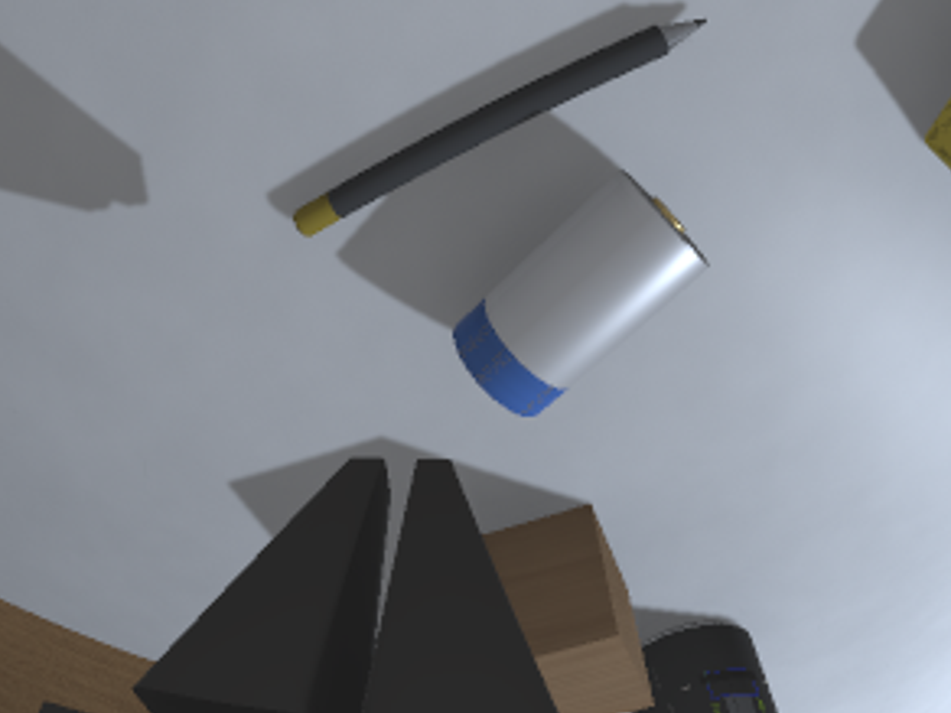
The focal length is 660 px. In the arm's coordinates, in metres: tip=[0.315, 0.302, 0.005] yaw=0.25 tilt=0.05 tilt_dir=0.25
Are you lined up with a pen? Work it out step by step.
Pen: at (490, 122)
Spot straight below the gripper: (420, 326)
Gap right in the picture ≈ 0.021 m
Gap up in the picture ≈ 0.061 m
Picture right, in the arm's axes = (cos(yaw), sin(yaw)) = (cos(0.25), sin(0.25)) = (0.969, 0.247)
Picture up, in the arm's axes = (-sin(yaw), cos(yaw)) = (-0.247, 0.969)
Move = gap right × picture right + gap up × picture up = 0.021 × (0.969, 0.247) + 0.061 × (-0.247, 0.969) = (0.005, 0.064) m
New position = tip + move = (0.315, 0.302) + (0.005, 0.064) = (0.320, 0.366) m
Distance to move = √(0.005² + 0.064²) = 0.064 m
Lined up (within 0.02 m)? 0.064 ≥ 0.02, so no
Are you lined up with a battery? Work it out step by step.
Battery: at (578, 297)
Spot straight below the gripper: (420, 326)
Gap right in the picture ≈ 0.040 m
Gap up in the picture ≈ 0.025 m
Picture right, in the arm's axes = (cos(yaw), sin(yaw)) = (cos(0.25), sin(0.25)) = (0.969, 0.247)
Picture up, in the arm's axes = (-sin(yaw), cos(yaw)) = (-0.247, 0.969)
Move = gap right × picture right + gap up × picture up = 0.040 × (0.969, 0.247) + 0.025 × (-0.247, 0.969) = (0.033, 0.034) m
New position = tip + move = (0.315, 0.302) + (0.033, 0.034) = (0.348, 0.336) m
Distance to move = √(0.033² + 0.034²) = 0.047 m
Lined up (within 0.02 m)? 0.047 ≥ 0.02, so no
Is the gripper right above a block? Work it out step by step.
Block: at (574, 613)
Spot straight below the gripper: (420, 326)
Gap right in the picture ≈ 0.044 m
Gap up in the picture ≈ -0.081 m
Picture right, in the arm's axes = (cos(yaw), sin(yaw)) = (cos(0.25), sin(0.25)) = (0.969, 0.247)
Picture up, in the arm's axes = (-sin(yaw), cos(yaw)) = (-0.247, 0.969)
Move = gap right × picture right + gap up × picture up = 0.044 × (0.969, 0.247) + (-0.081) × (-0.247, 0.969) = (0.063, -0.068) m
New position = tip + move = (0.315, 0.302) + (0.063, -0.068) = (0.378, 0.234) m
Distance to move = √(0.063² + (-0.068)²) = 0.093 m
Lined up (within 0.02 m)? 0.093 ≥ 0.02, so no
